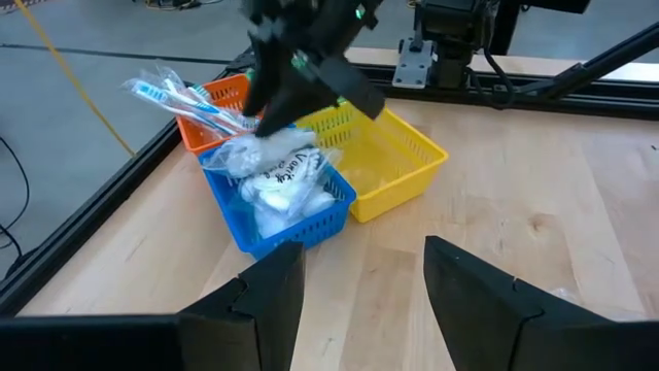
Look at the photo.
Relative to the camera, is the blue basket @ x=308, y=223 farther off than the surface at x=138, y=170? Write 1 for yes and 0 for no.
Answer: 0
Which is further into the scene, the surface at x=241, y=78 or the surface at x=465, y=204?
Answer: The surface at x=241, y=78.
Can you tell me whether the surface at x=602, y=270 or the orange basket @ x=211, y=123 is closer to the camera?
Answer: The surface at x=602, y=270.
